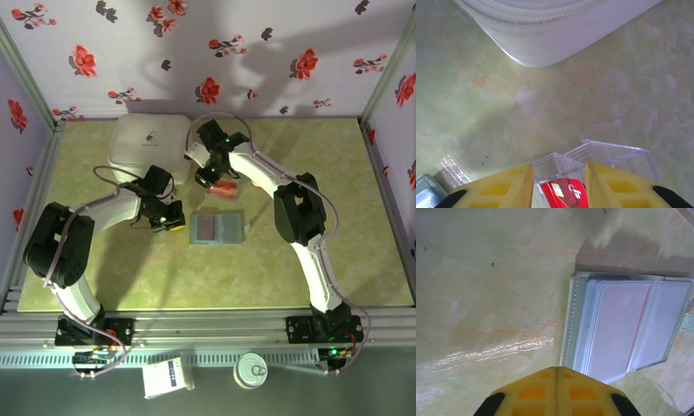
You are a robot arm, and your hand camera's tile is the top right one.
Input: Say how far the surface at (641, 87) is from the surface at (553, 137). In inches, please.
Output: Straight line: 3.6 in.
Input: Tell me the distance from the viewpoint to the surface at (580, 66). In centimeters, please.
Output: 15.1 cm.
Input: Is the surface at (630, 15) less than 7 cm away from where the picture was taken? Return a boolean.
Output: False
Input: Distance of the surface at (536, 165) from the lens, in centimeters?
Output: Close to 15.1 cm.
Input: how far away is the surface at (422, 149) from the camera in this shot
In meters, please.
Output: The depth is 0.147 m.
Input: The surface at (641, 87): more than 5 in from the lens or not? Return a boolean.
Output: True
